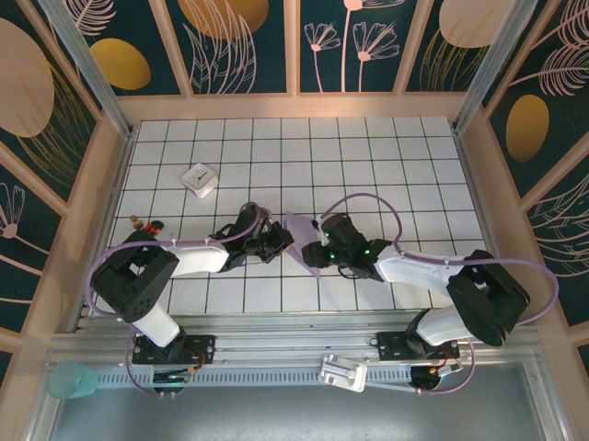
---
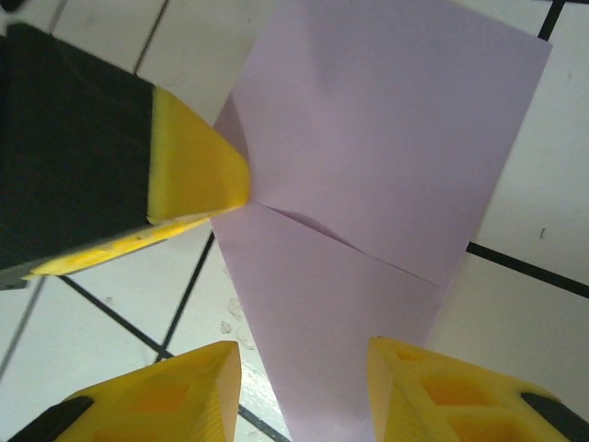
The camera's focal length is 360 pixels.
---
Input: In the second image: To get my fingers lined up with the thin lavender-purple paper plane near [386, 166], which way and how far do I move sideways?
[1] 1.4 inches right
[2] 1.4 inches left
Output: 1
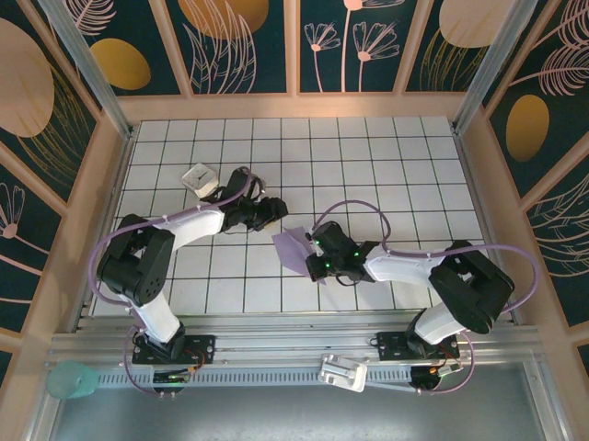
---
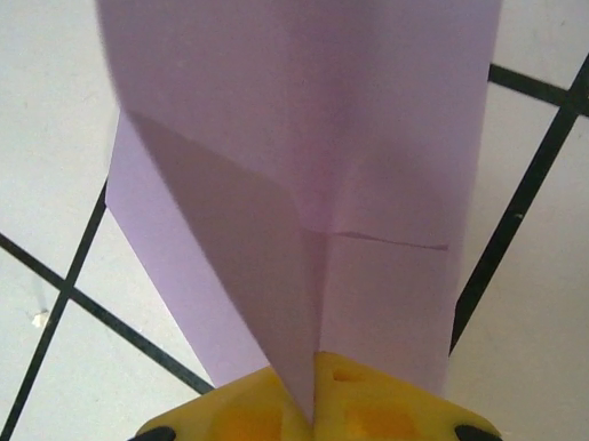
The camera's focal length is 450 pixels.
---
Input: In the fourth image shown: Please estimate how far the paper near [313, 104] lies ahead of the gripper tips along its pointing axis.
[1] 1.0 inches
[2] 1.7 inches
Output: 2
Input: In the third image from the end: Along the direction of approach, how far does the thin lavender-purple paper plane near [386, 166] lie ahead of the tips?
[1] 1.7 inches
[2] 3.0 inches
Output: 2
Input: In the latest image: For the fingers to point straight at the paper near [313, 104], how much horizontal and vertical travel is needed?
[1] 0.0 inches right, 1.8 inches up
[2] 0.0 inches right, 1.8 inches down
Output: 1
